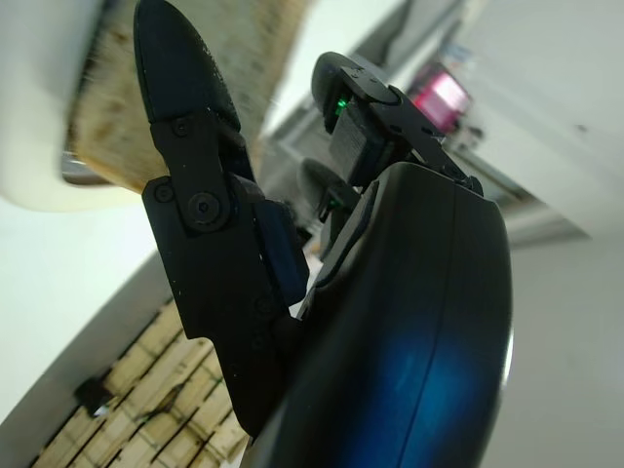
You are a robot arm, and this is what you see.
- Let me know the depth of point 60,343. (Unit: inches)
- 20.2 inches
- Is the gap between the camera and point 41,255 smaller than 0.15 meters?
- nope
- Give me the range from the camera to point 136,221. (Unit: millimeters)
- 463 millimeters
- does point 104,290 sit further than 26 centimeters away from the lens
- yep
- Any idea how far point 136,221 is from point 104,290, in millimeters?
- 159 millimeters
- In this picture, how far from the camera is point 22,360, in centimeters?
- 44.8 centimeters
